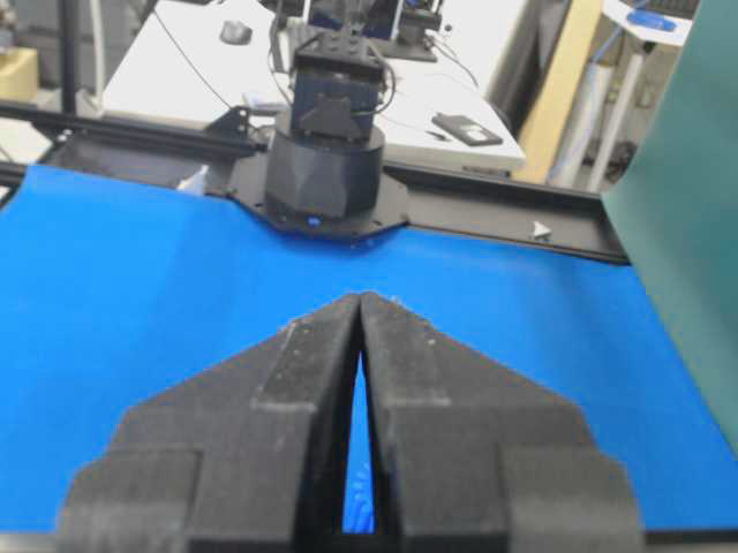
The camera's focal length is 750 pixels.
In the real scene, the surface at (35, 355) and the surface at (16, 255) are separated by 0.135 m, point to point.
The estimated distance from the surface at (718, 165) to the surface at (62, 225) is 0.547 m.
The distance separating the surface at (595, 75) and the surface at (697, 169) is roughly 1.816 m.
From the viewpoint of this photo, the surface at (595, 75) is 2.310 m away.
The surface at (62, 225) is at a depth of 0.643 m.
The camera is separated from the surface at (35, 355) by 0.502 m.
The surface at (16, 255) is at a depth of 0.601 m.
